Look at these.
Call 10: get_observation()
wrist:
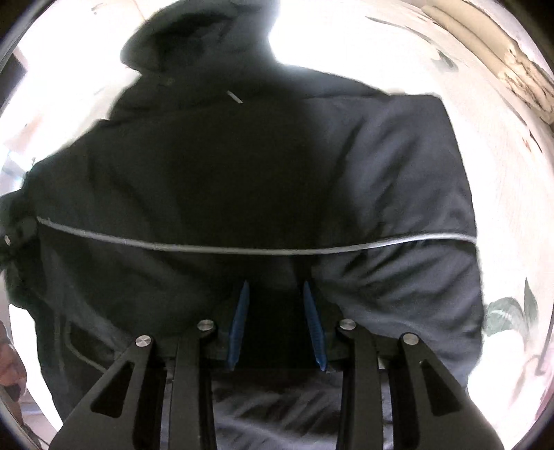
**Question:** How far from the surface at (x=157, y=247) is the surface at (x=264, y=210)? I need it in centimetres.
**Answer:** 8.1 cm

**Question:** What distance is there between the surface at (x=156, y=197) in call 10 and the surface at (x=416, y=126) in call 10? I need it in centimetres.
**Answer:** 22.1 cm

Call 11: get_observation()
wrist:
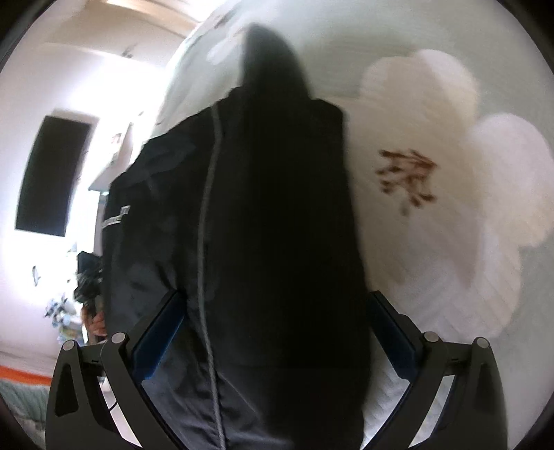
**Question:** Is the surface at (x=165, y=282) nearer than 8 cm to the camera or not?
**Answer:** no

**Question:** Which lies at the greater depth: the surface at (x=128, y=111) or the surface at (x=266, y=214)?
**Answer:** the surface at (x=128, y=111)

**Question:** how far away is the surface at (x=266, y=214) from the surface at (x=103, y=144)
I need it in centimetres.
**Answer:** 197.5 cm

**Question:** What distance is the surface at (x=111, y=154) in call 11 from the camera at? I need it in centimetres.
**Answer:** 131.5 cm

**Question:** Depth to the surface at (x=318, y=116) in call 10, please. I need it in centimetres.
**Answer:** 14.8 cm

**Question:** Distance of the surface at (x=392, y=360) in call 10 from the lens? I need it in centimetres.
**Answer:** 6.1 cm

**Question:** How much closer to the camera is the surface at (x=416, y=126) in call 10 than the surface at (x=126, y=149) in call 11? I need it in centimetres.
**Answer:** 126.3 cm

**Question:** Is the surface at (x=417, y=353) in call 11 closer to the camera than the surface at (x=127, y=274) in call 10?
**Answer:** yes

